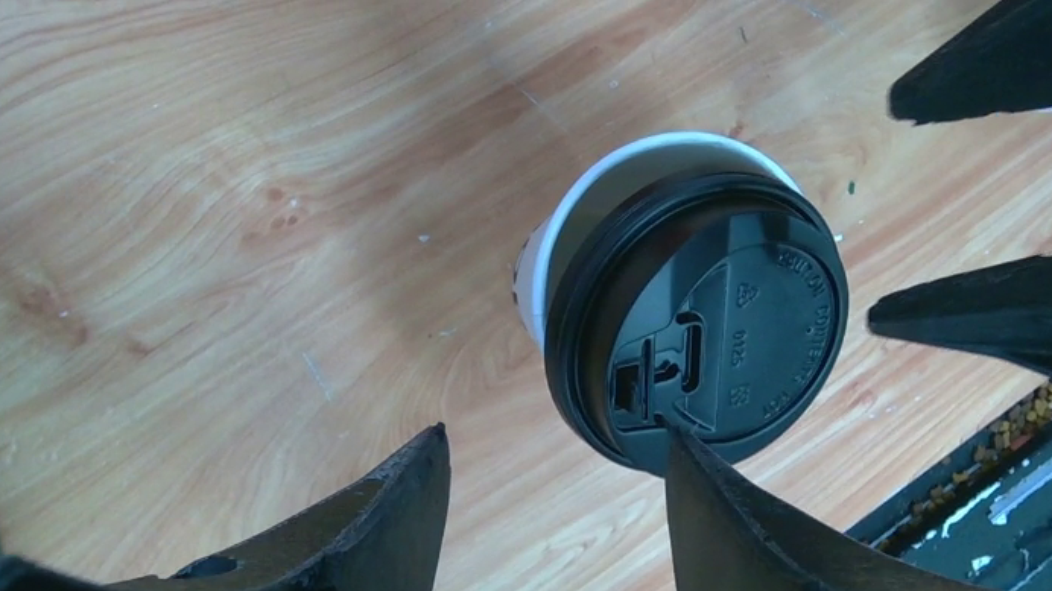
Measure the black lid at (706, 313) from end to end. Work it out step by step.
Physical size ≈ 8.5 cm
Endpoints: (583, 437), (812, 208)
Apparent size = sqrt((812 - 583)^2 + (437 - 208)^2) = 324 px
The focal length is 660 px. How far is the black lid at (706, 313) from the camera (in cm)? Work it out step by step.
Distance = focal length * physical size / apparent size = 660 * 8.5 / 324 = 17.3 cm
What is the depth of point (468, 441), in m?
0.287
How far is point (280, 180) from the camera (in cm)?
25.3
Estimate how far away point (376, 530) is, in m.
0.088
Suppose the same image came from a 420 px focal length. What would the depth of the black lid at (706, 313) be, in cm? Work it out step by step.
Distance = focal length * physical size / apparent size = 420 * 8.5 / 324 = 11.0 cm
